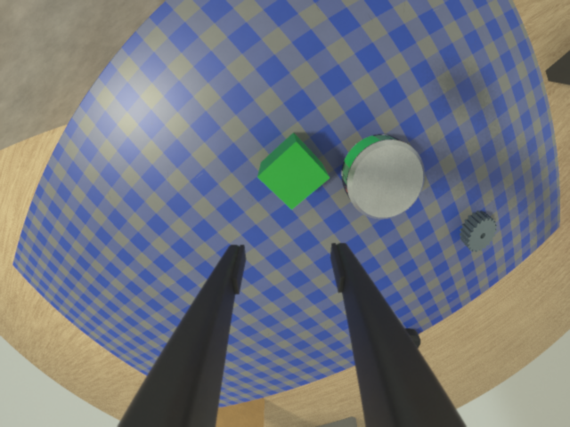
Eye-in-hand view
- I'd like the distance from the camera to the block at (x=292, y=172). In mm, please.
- Its depth is about 228 mm.
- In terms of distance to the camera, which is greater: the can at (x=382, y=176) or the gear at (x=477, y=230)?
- The gear is more distant.
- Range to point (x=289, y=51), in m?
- 0.218 m from the camera.
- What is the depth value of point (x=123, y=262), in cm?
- It's roughly 33.0 cm from the lens.
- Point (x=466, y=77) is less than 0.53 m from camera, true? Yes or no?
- Yes
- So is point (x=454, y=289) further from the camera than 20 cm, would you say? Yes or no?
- Yes
